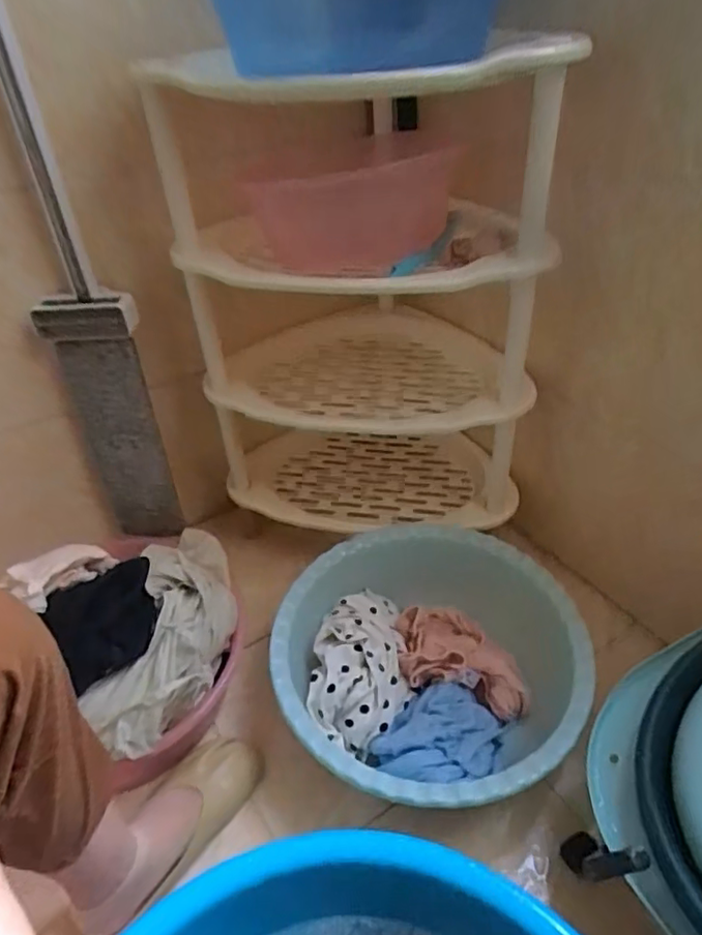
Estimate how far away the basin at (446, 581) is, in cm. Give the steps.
Edges: (269, 666), (595, 666)
Actual size: about 41.3 cm
Size in the image = 595 - 269 = 326 px
Focal length: about 610 px
Depth = focal length * actual size / size in the image = 610 * 41.3 / 326 = 77.3 cm
